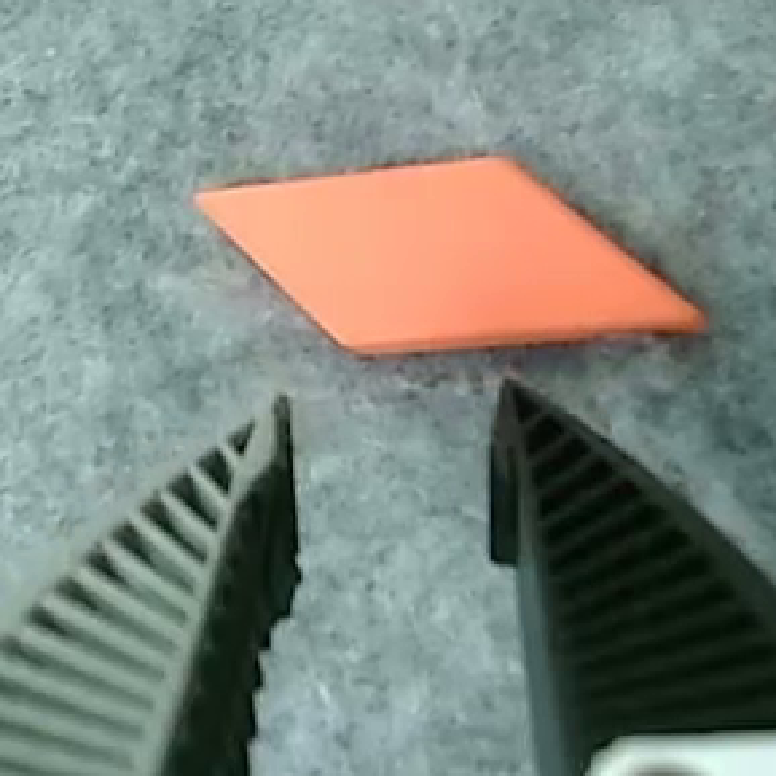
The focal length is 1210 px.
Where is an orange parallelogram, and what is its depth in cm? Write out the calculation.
Position in the image: (447, 256)
Edge pixels: (442, 161), (456, 351)
Apparent size = sqrt((456 - 442)^2 + (351 - 161)^2) = 191 px
Real size: about 2.5 cm
Depth = focal length * real size / apparent size = 1210 * 2.5 / 191 = 15.8 cm
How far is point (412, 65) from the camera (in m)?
0.173
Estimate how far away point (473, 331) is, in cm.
15.4
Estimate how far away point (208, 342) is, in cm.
17.3
